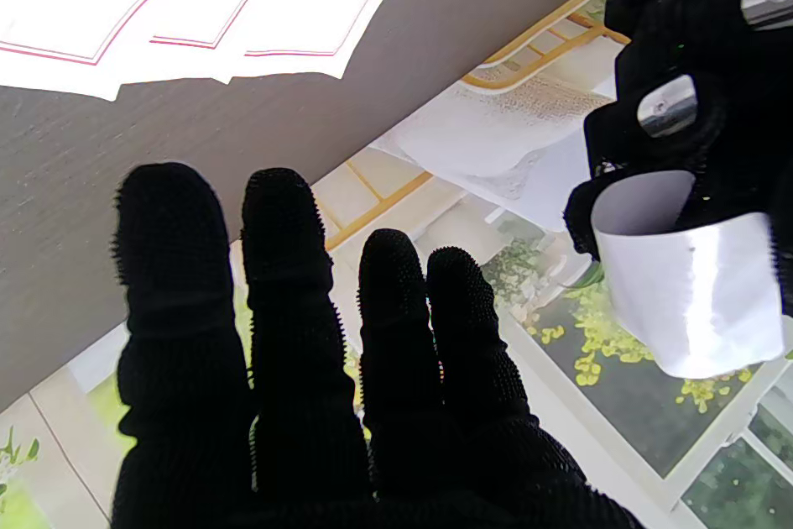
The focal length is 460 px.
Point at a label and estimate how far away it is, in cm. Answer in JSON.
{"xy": [690, 291], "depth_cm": 8.4}
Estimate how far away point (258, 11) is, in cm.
22.6
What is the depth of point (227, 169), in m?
0.34
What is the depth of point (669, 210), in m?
0.09
